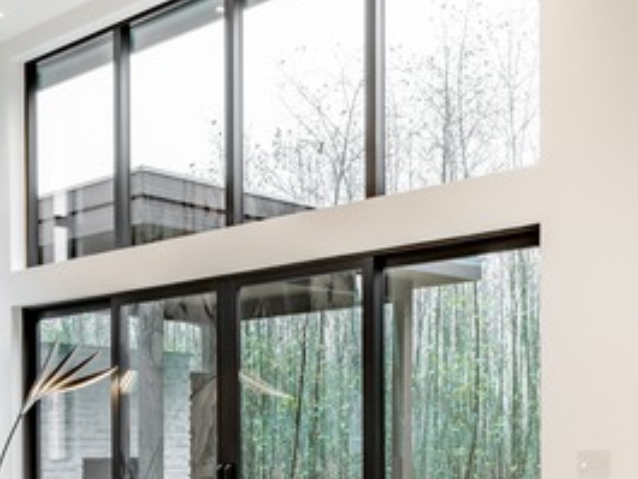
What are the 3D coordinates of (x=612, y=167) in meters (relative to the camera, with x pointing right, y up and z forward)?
(1.32, 0.32, 5.62)

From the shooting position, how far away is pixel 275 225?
22.9ft

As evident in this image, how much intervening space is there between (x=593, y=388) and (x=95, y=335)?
12.9ft

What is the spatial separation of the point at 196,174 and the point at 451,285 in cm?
218

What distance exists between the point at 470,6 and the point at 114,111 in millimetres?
2959

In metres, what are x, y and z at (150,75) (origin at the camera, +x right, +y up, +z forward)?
(-1.18, 1.14, 8.16)

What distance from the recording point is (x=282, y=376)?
6.98 m

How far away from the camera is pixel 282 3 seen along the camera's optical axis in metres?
7.35

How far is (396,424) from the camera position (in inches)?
249

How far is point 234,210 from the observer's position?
24.2ft

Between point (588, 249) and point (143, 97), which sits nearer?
point (588, 249)

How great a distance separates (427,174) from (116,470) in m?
3.15

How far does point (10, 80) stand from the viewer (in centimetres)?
887

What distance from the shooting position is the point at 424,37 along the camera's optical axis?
652 centimetres

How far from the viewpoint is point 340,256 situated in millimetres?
6631

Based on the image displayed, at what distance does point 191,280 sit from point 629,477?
10.4 feet

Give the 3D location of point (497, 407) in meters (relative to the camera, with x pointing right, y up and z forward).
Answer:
(0.87, -0.84, 5.93)

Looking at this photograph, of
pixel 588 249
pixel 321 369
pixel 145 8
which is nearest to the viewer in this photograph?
pixel 588 249

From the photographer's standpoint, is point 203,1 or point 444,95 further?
point 203,1

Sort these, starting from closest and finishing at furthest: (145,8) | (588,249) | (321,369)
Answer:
(588,249) → (321,369) → (145,8)

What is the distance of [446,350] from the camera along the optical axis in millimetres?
6203

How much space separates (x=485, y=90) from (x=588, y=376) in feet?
5.23
